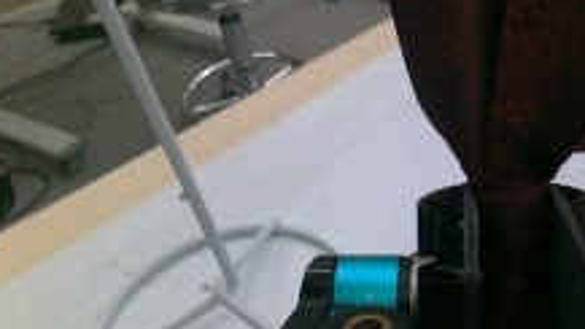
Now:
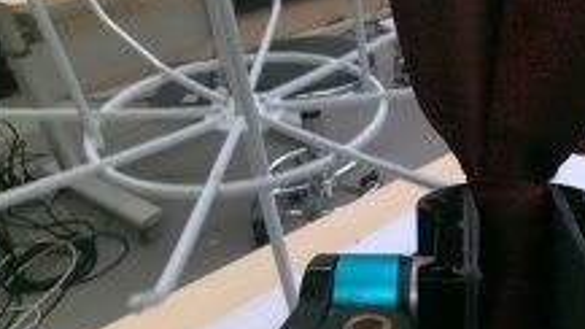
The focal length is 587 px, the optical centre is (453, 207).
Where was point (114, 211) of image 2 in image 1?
[26, 144]
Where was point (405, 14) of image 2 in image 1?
on the gripper
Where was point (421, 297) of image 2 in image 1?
on the gripper
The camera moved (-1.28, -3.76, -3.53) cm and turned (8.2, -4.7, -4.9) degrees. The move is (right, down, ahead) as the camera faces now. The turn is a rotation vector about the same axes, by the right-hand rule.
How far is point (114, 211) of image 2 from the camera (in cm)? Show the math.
Match in image 1: (26, 144)
Lens distortion: small
With the camera's turn undone = (26, 144) rotated by (-8.2, 4.7, 4.9) degrees = (102, 197)
Shift in y = 197 - 211 = -14 px
Pixels from centre = 197 - 207 = -10 px
Depth = (focal length * move down - pixels from centre * move ahead) / shift = (587 * (-3.76) - (-10) * (-3.53)) / (-14) = (-2207.12 - 35.3) / (-14) = -2242.42 / (-14) = 160.2 cm
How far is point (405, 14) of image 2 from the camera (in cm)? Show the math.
Match in image 1: it moves with the camera, so can't triangulate
Depth ≈ 10.1 cm
